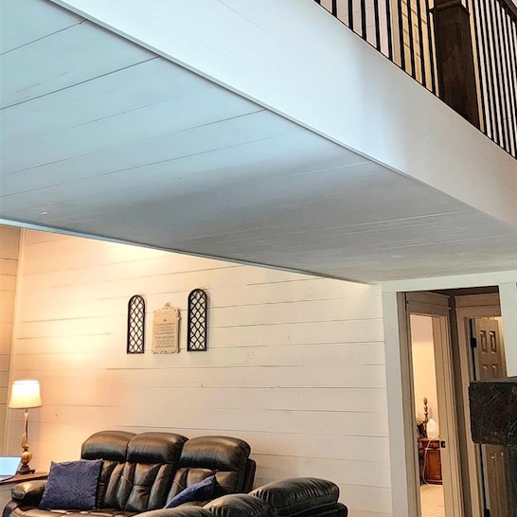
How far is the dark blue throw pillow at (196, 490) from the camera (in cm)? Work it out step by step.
Endpoints: (166, 508), (217, 480)
Actual size ≈ 36.5 cm
Size in pixels = √((217 − 166)² + (508 − 480)²) = 58 px
Focal length ≈ 680 px
Depth = focal length × actual size ÷ size in pixels = 680 × 36.5 ÷ 58 = 427.9 cm
